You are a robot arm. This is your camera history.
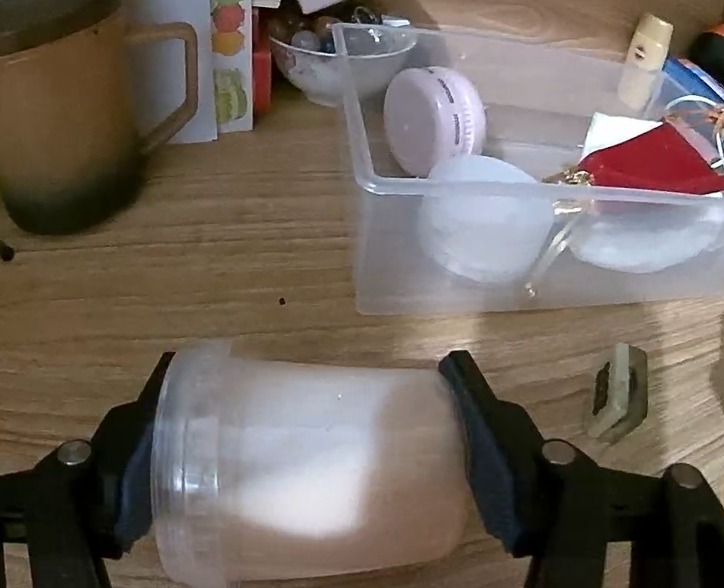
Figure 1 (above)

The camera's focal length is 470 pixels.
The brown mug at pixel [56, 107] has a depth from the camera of 15.6 cm.
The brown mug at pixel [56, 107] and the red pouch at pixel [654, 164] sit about 28.7 cm from each other.
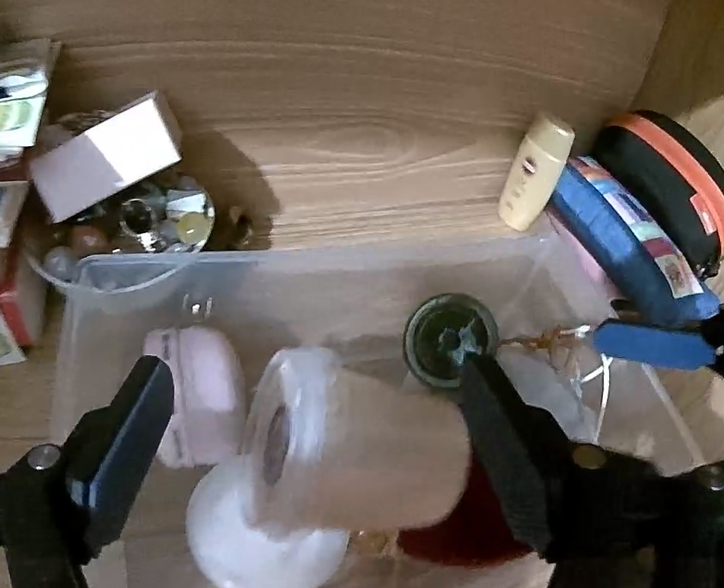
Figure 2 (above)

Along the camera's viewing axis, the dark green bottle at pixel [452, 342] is 19.3 cm out.
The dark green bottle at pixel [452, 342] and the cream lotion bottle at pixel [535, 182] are 22.9 cm apart.
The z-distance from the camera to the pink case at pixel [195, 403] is 16.6 cm.
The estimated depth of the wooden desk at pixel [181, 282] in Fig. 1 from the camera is 20.2 cm.
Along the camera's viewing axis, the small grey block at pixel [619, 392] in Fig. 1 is 16.1 cm out.
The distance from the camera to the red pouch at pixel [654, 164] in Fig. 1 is 20.3 cm.
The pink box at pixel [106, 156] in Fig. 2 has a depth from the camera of 18.7 cm.
